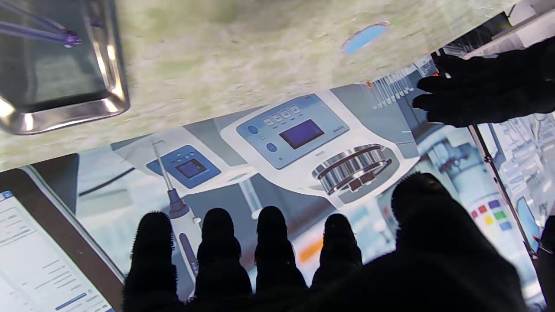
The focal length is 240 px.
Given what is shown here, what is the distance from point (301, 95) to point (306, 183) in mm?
251

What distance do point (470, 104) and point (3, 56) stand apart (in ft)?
1.211

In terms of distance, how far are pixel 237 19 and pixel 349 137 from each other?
0.615 m

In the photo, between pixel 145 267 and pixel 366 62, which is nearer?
pixel 145 267

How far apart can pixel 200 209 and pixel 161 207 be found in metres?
0.079

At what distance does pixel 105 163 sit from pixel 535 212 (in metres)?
2.159

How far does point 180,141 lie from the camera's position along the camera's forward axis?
552 mm

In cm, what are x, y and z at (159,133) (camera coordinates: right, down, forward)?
(-26.7, -5.3, 54.0)

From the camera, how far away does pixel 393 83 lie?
39.96 inches

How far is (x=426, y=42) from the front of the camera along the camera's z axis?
2.143ft

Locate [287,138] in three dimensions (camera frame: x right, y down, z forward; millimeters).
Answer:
(32, -54, 679)

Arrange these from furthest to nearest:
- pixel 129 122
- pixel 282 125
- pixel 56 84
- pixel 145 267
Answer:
pixel 282 125 > pixel 129 122 > pixel 56 84 > pixel 145 267

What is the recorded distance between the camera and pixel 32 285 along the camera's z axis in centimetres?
40.2

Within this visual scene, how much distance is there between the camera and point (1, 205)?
40.8 cm

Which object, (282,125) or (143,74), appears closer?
(143,74)

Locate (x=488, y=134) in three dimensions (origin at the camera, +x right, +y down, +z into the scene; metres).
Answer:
(1.240, -0.128, 1.370)

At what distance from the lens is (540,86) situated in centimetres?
18.6

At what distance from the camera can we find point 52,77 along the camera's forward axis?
0.218 meters

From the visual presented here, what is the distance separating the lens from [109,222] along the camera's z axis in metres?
0.466

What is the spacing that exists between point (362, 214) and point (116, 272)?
0.631 m

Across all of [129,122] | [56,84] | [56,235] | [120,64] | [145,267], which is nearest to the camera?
[145,267]

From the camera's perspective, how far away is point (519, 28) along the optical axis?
133.4 centimetres

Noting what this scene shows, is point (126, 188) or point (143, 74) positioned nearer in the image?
point (143, 74)
